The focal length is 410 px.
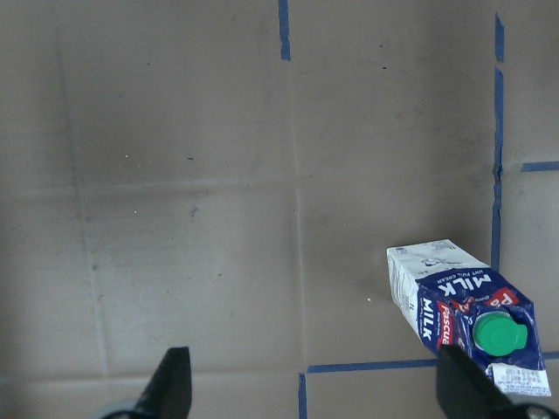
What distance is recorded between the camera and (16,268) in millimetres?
481

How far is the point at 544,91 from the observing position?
0.447 m

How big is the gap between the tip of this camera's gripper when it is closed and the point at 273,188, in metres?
0.317

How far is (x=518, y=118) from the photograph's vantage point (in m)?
0.452

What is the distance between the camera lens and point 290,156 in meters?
0.459

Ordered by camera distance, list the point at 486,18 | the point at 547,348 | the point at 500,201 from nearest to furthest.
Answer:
the point at 486,18, the point at 500,201, the point at 547,348

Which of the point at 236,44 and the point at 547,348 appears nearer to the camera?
the point at 236,44

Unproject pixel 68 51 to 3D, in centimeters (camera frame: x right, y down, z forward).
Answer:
(-23.1, -17.5, 44.1)

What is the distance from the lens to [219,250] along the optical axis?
0.477 metres

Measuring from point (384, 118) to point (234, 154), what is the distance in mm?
173

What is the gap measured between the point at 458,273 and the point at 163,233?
0.317m

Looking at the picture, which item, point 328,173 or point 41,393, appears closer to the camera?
point 328,173

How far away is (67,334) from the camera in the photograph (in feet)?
1.623

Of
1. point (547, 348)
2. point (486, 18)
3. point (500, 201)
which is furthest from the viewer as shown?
point (547, 348)

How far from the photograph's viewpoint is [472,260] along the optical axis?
0.395 m

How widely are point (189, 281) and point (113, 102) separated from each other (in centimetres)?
22.1

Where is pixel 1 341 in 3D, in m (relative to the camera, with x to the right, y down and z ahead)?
(-0.344, 0.161, 0.496)

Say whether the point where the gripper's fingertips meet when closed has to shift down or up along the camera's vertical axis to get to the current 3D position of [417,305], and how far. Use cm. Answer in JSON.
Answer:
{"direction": "down", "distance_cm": 2.9}

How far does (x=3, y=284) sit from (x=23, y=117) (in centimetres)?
20.1

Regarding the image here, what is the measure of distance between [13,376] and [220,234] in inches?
12.64

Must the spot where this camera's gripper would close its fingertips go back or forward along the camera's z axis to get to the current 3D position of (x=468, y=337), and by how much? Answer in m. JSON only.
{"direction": "forward", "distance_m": 0.139}

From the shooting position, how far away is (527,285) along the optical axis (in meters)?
0.483

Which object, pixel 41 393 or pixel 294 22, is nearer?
pixel 294 22

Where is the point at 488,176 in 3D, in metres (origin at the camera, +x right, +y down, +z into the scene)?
(0.237, -0.039, 0.462)

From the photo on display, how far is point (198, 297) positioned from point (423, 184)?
0.966 ft

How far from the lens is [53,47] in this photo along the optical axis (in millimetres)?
440

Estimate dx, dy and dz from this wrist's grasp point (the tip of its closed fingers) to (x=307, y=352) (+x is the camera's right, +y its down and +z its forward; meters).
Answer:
(0.020, 0.116, 0.338)
